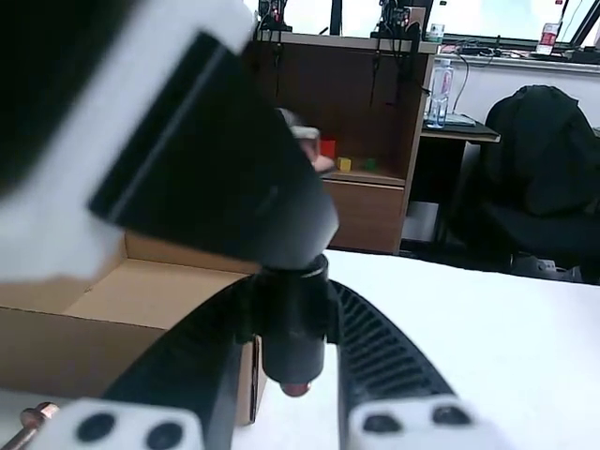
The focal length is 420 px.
How far would I have to move to get from the spot at (440, 421) to the short black cylindrical sleeve at (292, 345) in a straight line?

51 mm

Need depth of the short black cylindrical sleeve at (292, 345) from the camera.

118 mm

How much distance separates the camera from the spot at (202, 120)?

63 mm

Estimate the true distance between the spot at (549, 364) and the spot at (534, 346).

19 mm

Checking: how far is the spot at (537, 228) from my camera right now?

1563 mm

How far away does the spot at (549, 364) sit from the point where this was shot?

284 mm

the spot at (521, 186) further than 3000 mm from cam

no

